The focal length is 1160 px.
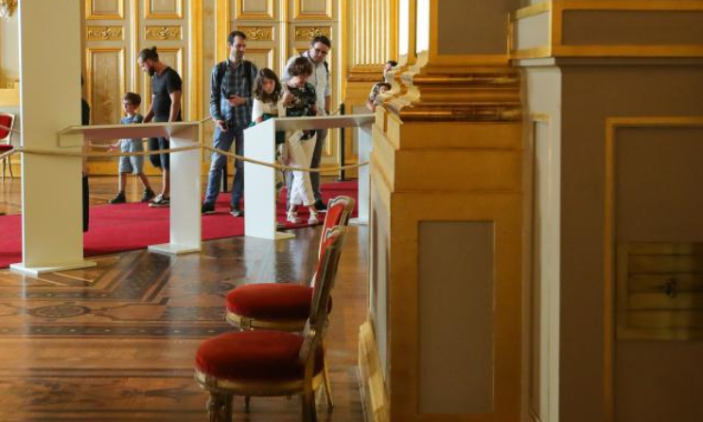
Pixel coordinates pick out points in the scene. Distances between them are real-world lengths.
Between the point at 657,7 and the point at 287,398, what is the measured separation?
2.42 m

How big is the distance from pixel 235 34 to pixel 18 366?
219 inches

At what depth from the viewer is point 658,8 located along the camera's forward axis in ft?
8.11

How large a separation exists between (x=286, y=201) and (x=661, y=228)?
8.58 metres

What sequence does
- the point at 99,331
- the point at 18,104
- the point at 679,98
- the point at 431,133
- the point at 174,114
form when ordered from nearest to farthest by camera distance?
1. the point at 679,98
2. the point at 431,133
3. the point at 99,331
4. the point at 174,114
5. the point at 18,104

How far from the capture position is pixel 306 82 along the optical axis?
31.7 feet

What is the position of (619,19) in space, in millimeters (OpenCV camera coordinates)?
(571, -409, 2485)

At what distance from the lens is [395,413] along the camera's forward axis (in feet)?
10.3

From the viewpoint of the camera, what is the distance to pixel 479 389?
3129 millimetres

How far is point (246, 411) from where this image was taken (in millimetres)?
4162

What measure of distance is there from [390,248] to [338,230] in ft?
1.53

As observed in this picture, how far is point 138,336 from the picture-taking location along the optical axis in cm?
538

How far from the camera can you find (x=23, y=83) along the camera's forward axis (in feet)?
22.1

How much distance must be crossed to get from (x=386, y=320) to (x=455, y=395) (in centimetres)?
38

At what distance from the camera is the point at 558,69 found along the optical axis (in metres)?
2.56

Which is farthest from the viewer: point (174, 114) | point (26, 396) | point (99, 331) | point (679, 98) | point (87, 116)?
point (174, 114)

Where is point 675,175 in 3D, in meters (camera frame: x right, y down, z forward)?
(0.70, -0.08, 2.55)

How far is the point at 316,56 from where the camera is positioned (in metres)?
10.3

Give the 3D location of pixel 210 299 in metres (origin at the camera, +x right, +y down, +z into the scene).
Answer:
(-0.77, 0.48, 6.31)

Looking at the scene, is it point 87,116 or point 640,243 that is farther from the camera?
point 87,116

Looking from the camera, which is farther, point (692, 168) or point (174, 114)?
point (174, 114)

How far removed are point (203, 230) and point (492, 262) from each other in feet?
20.4

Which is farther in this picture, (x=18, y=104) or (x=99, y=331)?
(x=18, y=104)
